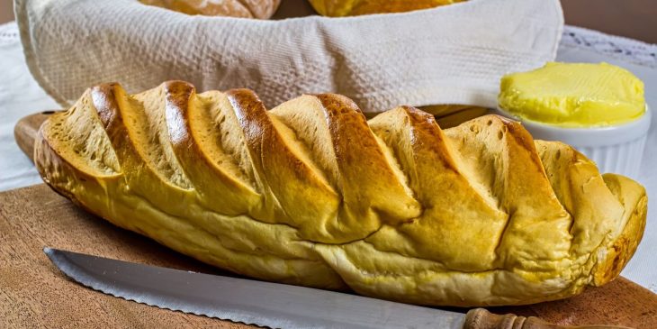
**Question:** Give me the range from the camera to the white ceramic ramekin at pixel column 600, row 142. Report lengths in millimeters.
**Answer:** 691

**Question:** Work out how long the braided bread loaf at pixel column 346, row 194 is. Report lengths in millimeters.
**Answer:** 288

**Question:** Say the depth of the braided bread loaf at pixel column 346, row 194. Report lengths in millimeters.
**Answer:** 543

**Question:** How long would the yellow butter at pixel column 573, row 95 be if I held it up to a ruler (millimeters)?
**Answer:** 86

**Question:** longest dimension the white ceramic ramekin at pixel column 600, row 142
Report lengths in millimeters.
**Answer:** 90

